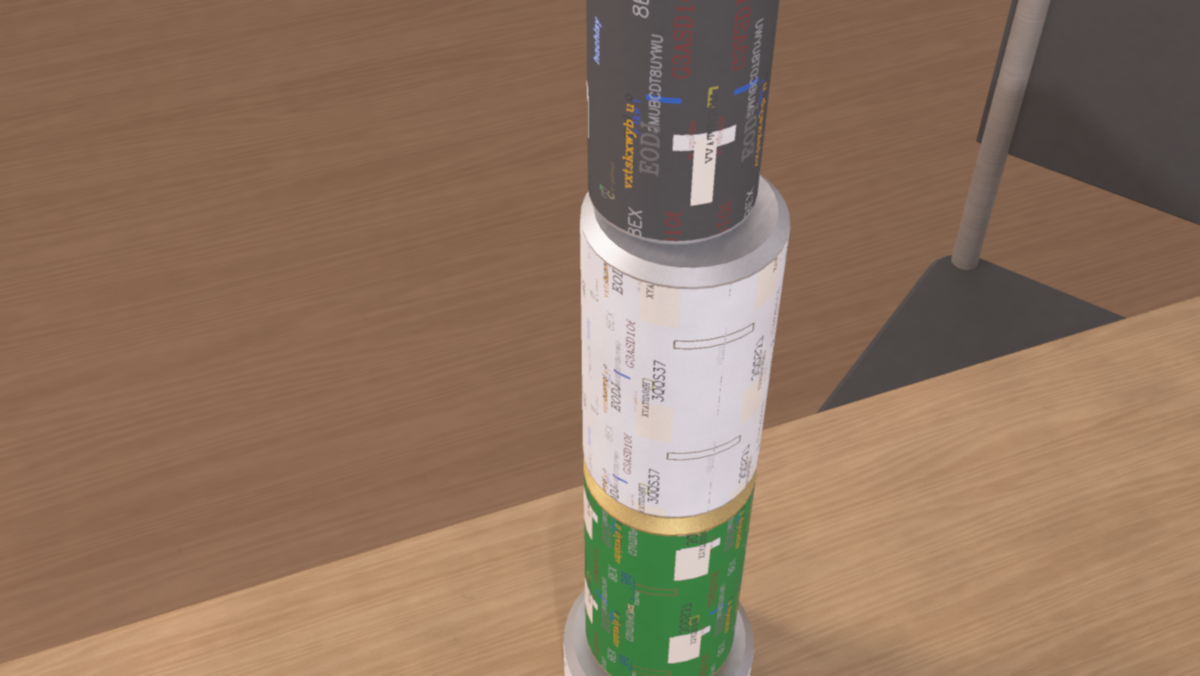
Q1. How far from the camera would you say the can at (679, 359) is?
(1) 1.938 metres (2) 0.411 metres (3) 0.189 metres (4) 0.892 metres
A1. (2)

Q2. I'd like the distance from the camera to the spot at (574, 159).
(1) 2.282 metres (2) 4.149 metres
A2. (1)

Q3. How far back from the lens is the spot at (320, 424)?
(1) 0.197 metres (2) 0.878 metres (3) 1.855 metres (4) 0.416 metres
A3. (3)

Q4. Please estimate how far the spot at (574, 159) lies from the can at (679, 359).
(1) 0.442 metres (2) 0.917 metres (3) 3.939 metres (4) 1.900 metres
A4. (4)

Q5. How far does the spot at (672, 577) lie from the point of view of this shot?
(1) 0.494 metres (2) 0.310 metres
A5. (1)

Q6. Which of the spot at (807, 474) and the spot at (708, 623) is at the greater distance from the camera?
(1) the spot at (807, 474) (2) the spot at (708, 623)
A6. (1)

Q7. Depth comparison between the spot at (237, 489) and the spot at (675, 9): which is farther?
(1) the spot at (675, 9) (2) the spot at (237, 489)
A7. (2)

